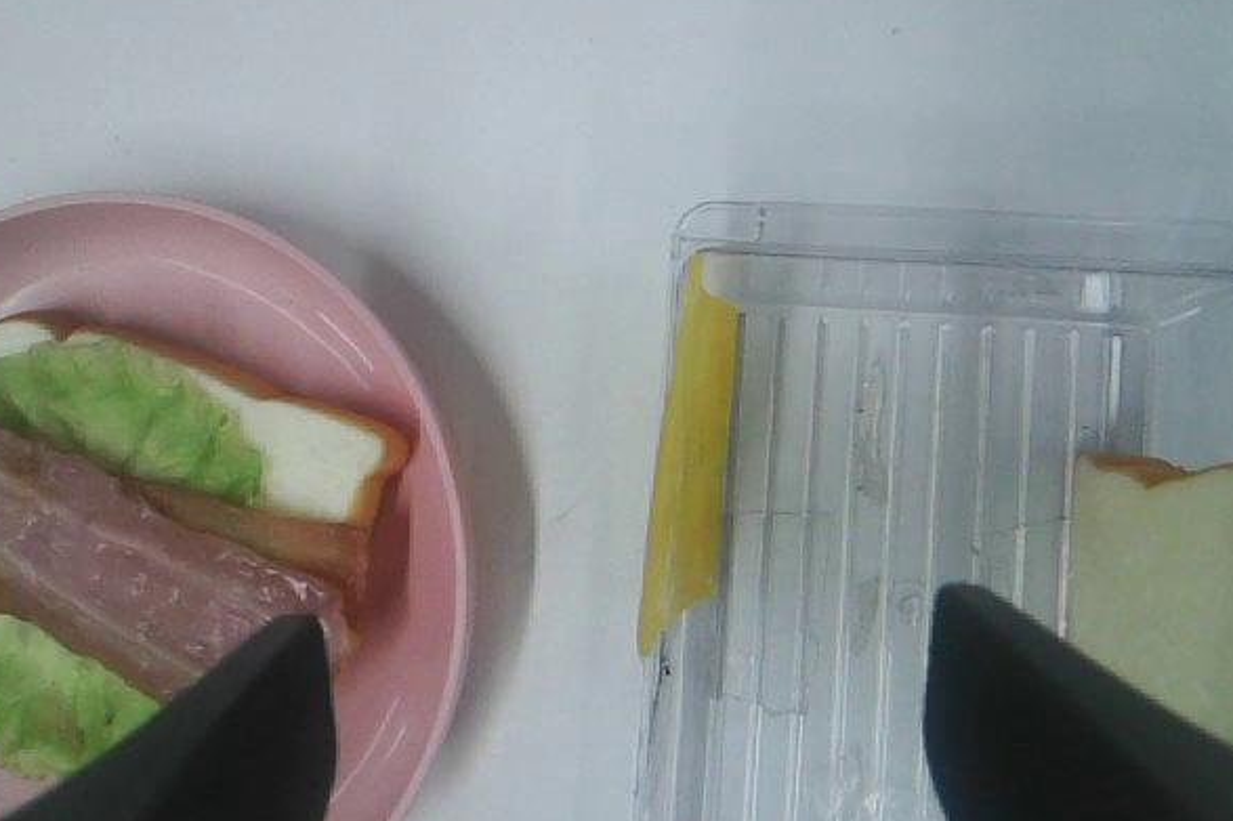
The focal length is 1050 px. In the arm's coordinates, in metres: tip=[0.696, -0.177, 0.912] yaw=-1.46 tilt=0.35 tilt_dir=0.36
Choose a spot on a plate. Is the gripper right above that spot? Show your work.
Plate: at (192, 274)
Spot straight below the gripper: (639, 544)
Offset right in the image ≈ -0.131 m
Offset up in the image ≈ 0.062 m
Image right, in the arm's axes = (cos(yaw), sin(yaw)) = (cos(-1.46), sin(-1.46)) = (0.111, -0.994)
Image up, in the arm's axes = (-sin(yaw), cos(yaw)) = (0.994, 0.111)
Move = offset right × image right + offset up × image up = -0.131 × (0.111, -0.994) + 0.062 × (0.994, 0.111) = (0.047, 0.137) m
New position = tip + move = (0.696, -0.177) + (0.047, 0.137) = (0.743, -0.040) m
Length of the move = √(0.047² + 0.137²) = 0.145 m
Lined up (within 0.02 m)? 0.145 ≥ 0.02, so no
